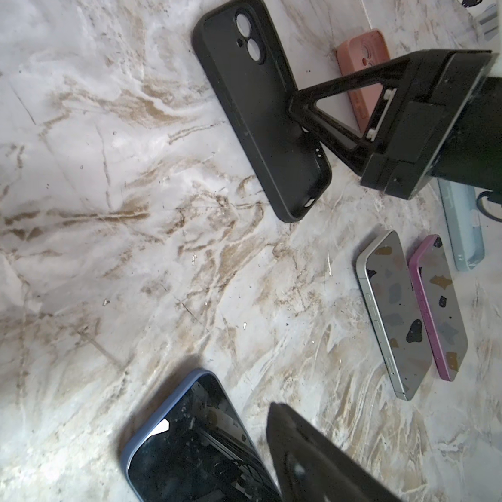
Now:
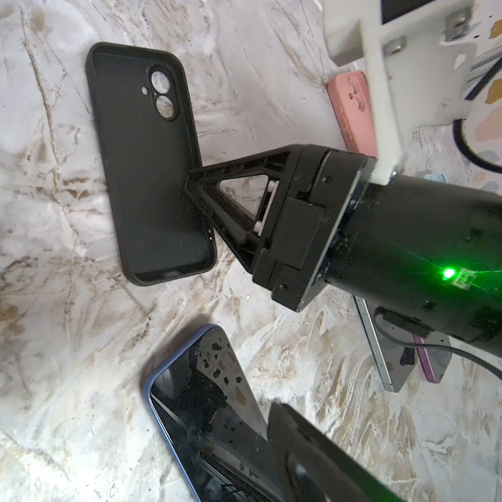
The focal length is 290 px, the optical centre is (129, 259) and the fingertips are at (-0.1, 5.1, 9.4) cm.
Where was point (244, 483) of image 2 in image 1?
out of view
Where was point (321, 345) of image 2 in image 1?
[328, 363]
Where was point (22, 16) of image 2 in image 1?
out of view
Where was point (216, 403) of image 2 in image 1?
[209, 463]
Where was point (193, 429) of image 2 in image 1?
[181, 498]
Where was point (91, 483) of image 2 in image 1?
out of view
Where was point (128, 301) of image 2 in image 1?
[98, 357]
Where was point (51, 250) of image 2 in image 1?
out of view
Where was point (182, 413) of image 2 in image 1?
[169, 480]
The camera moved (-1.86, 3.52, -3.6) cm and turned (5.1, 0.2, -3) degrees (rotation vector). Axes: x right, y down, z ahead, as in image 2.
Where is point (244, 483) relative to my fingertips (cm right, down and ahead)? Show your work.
Match in image 1: out of view, so can't triangulate
Depth by eye ≈ 19.8 cm
Right of the camera ≈ 7.9 cm
Down from the camera ≈ 14.3 cm
From the fingertips = (right, down, depth) - fingertips = (7.9, 14.3, 19.8) - (-0.1, 5.1, 9.4) = (8.0, 9.2, 10.4) cm
Between the fingers? no
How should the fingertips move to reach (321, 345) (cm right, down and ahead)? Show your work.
Match in image 1: (328, 363)
Lens distortion: small
Corrected for the turn = (328, 363) rotated by (-5.1, -0.2, 3) degrees = (328, 404)
Shift in y = 404 - 345 = 59 px
Pixels from centre = 404 - 259 = 145 px
Depth = (focal length · move down - pixels from centre · move ahead) / shift = (290 · 3.52 - 145 · (-3.6)) / 59 = (1020.8 - (-522)) / 59 = 1542.8 / 59 = 26.1 cm
Right of the camera ≈ 17.3 cm
Down from the camera ≈ 7.2 cm
From the fingertips = (right, down, depth) - fingertips = (17.3, 7.2, 26.1) - (-0.1, 5.1, 9.4) = (17.4, 2.1, 16.7) cm
Between the fingers? no
